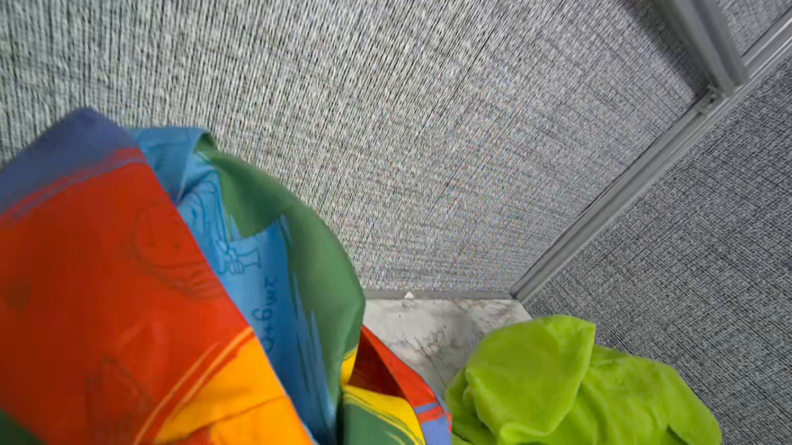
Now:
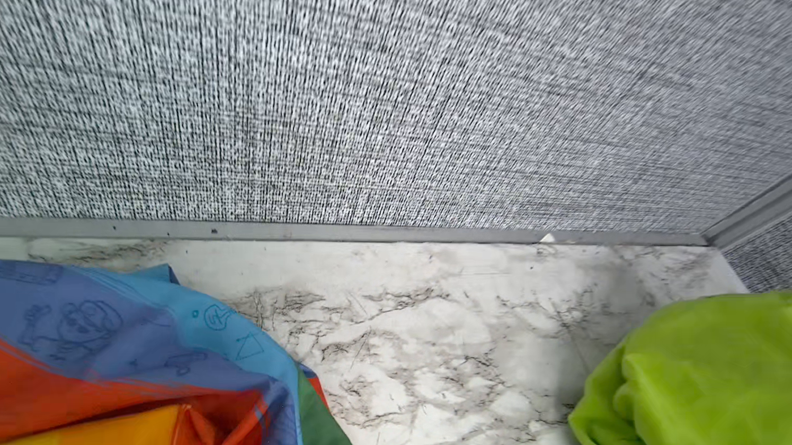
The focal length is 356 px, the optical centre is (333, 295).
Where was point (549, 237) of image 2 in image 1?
[410, 294]
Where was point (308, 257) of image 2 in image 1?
hidden
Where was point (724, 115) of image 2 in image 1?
[499, 211]
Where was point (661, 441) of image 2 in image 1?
[492, 419]
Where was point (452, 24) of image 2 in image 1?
[326, 145]
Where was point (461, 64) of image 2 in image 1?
[335, 170]
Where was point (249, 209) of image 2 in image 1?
hidden
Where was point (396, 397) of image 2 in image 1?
hidden
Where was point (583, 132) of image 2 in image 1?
[419, 219]
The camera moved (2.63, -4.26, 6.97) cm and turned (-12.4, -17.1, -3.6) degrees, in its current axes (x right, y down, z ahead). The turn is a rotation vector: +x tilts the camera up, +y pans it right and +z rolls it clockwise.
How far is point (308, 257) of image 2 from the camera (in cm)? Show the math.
Match in image 1: hidden, so can't triangulate
Estimated depth ≈ 36.1 cm
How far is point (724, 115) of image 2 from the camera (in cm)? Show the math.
Match in image 1: (499, 211)
Lens distortion: small, but non-square pixels can throw off triangulation
Estimated depth ≈ 40.2 cm
